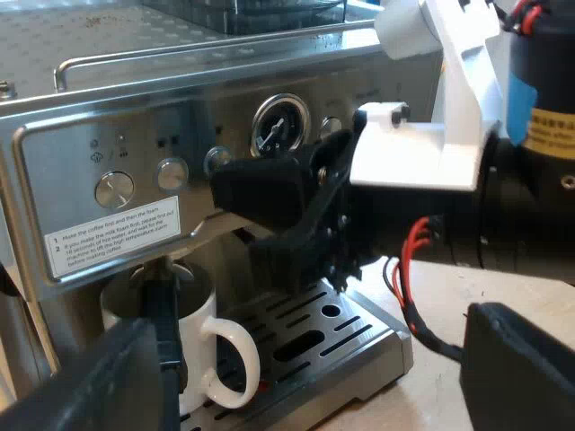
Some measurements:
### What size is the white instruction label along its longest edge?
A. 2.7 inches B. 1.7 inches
A

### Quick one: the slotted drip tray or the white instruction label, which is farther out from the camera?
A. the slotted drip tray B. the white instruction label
A

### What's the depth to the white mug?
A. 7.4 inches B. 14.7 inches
B

